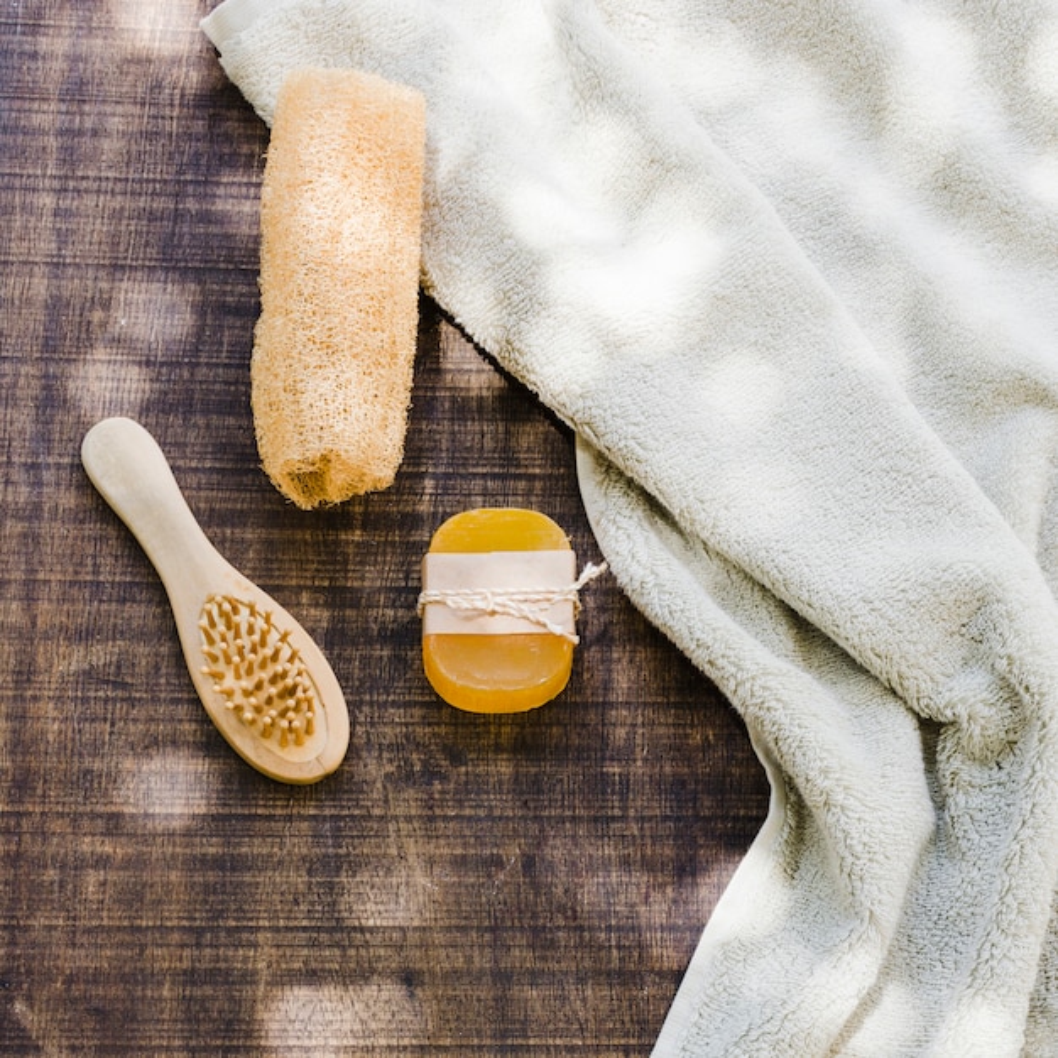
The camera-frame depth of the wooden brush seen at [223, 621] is 78 centimetres.
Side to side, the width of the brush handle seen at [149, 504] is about 3 centimetres.
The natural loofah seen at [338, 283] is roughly 6 centimetres across.
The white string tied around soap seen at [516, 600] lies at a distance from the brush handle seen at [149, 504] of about 16 centimetres.
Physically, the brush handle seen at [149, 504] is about 8 centimetres in length.
